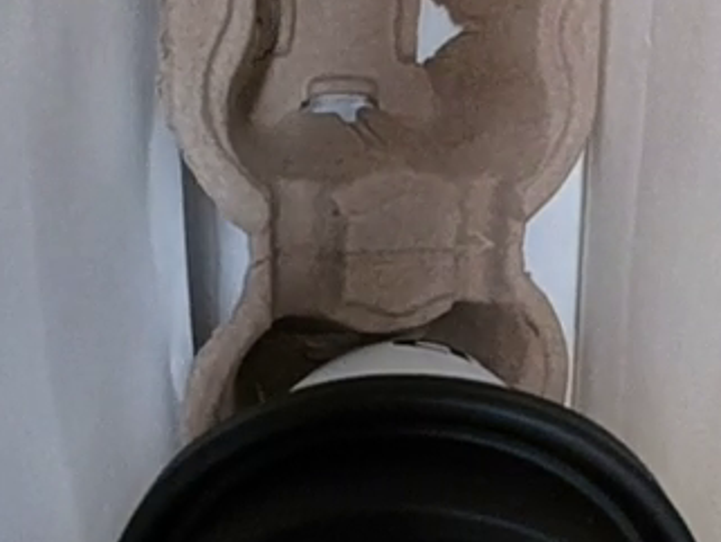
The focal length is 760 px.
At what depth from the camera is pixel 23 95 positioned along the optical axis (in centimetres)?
18.7

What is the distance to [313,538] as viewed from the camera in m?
0.071

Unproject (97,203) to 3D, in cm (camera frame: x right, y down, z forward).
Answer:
(-7.3, -1.9, 20.2)

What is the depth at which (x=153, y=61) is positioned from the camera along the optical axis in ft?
0.659

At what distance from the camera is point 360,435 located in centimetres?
8.5

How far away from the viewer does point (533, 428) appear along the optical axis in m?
0.084

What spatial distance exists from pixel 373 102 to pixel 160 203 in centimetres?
6.6

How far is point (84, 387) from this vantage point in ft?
0.688

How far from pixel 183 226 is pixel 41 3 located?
0.245ft

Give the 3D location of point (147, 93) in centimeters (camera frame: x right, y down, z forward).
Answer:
(-5.9, -4.9, 20.2)

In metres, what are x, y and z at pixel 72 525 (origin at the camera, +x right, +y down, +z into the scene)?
(-0.089, 0.077, 0.215)

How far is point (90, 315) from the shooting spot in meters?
0.207

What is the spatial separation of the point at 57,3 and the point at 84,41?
0.043 ft

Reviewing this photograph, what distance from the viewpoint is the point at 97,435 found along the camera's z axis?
0.702 feet

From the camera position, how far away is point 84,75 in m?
0.193
